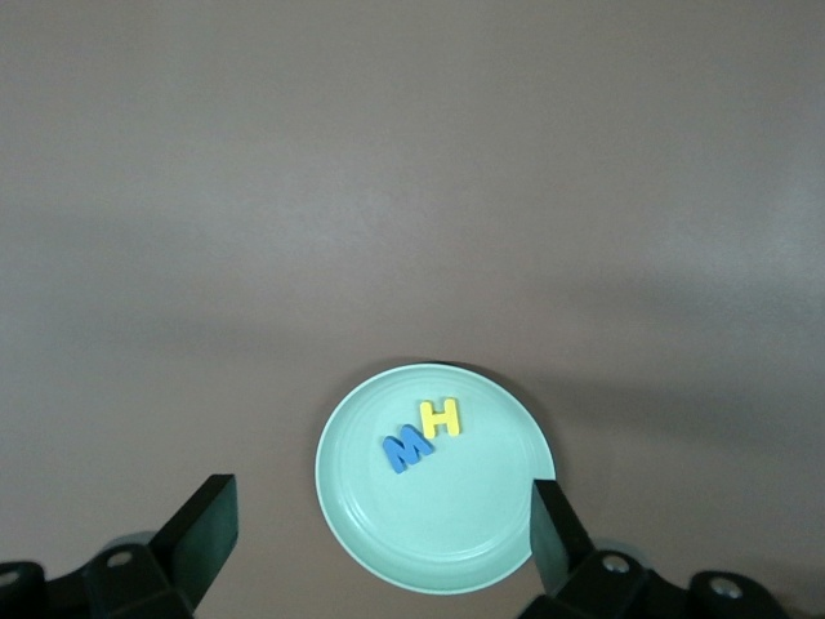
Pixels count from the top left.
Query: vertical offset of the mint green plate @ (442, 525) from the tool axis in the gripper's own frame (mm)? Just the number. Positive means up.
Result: -145
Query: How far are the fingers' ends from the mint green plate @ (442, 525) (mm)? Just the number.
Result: 299
